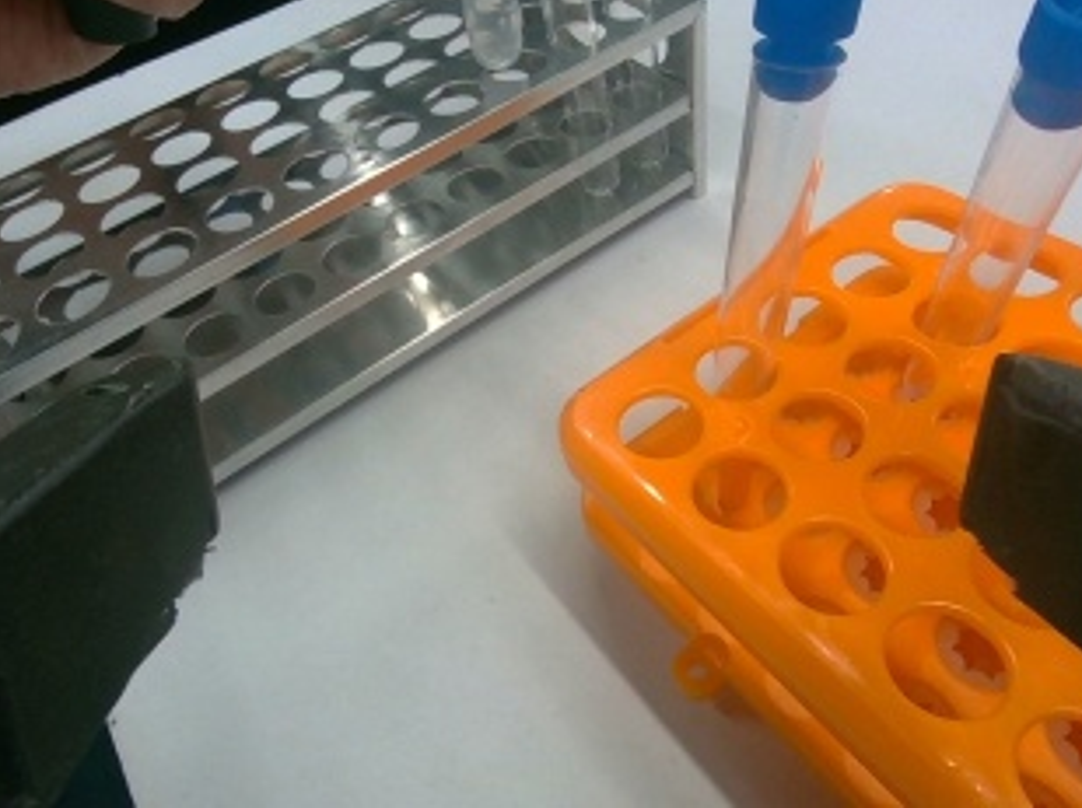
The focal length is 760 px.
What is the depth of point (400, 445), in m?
0.233
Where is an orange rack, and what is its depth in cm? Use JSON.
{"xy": [772, 484], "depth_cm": 15.0}
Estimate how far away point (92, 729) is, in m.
0.066
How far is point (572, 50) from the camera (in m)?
0.230
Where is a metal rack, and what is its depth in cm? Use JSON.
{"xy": [299, 222], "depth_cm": 19.7}
